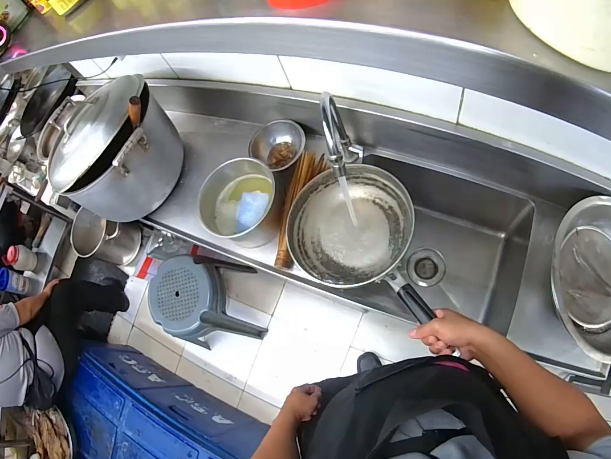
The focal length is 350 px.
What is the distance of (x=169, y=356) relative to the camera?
1670 millimetres

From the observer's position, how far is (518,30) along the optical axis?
0.565 ft

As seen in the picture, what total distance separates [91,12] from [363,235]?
0.710 m

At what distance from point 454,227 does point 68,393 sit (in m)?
1.635

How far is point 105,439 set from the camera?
3.473 ft

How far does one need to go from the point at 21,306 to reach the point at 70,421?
516mm

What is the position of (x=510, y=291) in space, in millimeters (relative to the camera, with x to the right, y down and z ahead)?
(575, 172, 856)

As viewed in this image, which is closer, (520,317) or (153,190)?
(520,317)

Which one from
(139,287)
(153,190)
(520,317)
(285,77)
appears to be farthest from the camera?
(139,287)

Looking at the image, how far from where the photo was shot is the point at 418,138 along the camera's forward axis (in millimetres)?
769

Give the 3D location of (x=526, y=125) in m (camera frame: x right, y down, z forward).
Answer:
(0.455, -0.223, 0.604)

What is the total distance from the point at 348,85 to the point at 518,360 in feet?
2.166

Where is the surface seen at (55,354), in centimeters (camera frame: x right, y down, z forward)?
(-99.7, 47.2, 105.7)

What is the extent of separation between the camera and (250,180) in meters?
0.897

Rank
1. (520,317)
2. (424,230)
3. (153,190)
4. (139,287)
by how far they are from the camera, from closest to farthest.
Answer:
(520,317), (153,190), (424,230), (139,287)

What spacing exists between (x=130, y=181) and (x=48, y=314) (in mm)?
941

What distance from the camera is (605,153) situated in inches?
20.81

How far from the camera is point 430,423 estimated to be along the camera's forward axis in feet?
1.107

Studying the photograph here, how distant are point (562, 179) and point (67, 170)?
1.115 metres

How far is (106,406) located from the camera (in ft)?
3.612

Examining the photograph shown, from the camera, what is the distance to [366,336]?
1.479 metres

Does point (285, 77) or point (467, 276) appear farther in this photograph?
point (467, 276)
